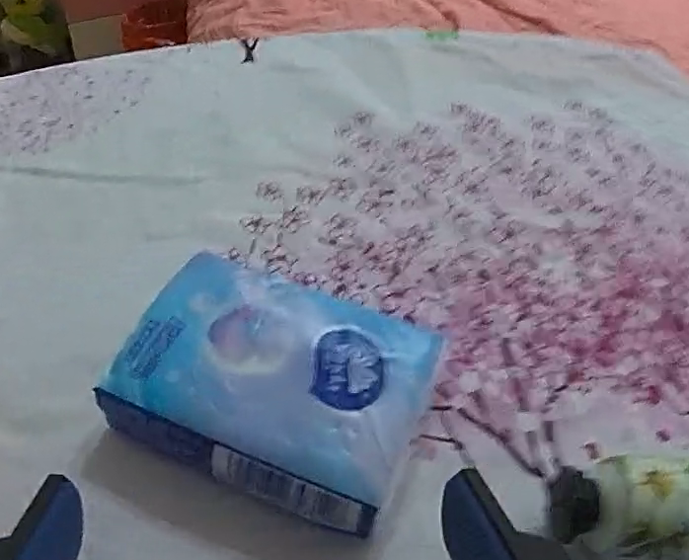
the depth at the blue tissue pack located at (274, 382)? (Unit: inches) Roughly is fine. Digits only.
5
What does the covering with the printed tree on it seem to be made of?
It seems to be made of fabric.
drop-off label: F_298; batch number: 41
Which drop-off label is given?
The drop-off label given is F_298.
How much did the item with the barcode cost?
Can't tell from the photo.
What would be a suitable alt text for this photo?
A gripper's view of a blue packet lying on a white cloth printed with a pink blossoming tree.
